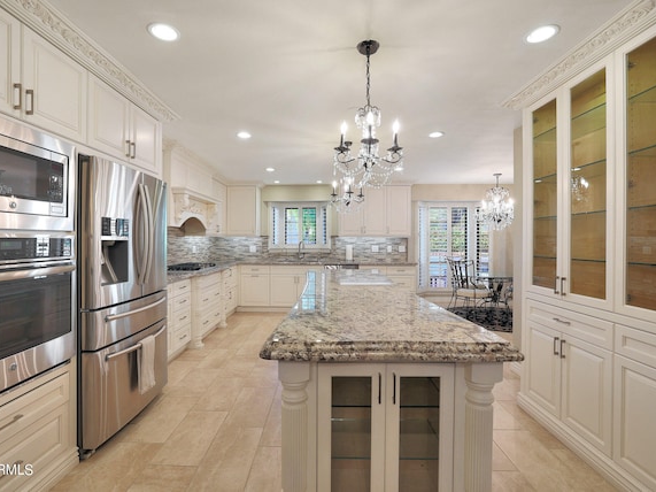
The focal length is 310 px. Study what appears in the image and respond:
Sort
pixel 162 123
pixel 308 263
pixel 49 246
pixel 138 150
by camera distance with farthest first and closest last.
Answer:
pixel 308 263 → pixel 162 123 → pixel 138 150 → pixel 49 246

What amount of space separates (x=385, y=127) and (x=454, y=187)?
396 cm

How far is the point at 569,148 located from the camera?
2.09 m

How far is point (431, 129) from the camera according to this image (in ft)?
11.1

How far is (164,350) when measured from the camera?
2595 millimetres

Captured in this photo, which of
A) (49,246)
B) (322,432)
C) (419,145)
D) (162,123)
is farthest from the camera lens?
(419,145)

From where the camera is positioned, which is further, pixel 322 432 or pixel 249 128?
pixel 249 128

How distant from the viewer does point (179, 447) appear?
2005 mm

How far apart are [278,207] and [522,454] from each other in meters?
5.57

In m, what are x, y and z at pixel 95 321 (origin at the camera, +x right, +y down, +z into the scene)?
(-1.43, 0.46, 1.83)

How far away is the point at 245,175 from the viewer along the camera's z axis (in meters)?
5.45

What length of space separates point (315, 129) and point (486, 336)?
281 cm

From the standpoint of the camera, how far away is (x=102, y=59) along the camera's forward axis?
1.93 meters

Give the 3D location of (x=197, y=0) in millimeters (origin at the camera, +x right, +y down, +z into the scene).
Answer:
(-662, -1236, 1521)

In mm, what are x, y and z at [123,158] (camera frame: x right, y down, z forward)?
(-1514, -649, 2210)

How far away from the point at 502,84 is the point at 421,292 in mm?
4917

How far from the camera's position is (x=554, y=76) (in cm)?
220

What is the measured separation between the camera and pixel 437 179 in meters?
6.20

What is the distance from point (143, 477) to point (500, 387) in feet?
9.62

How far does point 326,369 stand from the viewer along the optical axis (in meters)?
1.05

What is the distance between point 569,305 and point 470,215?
511cm

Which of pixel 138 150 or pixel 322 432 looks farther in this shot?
pixel 138 150

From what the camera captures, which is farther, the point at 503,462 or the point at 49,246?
the point at 503,462
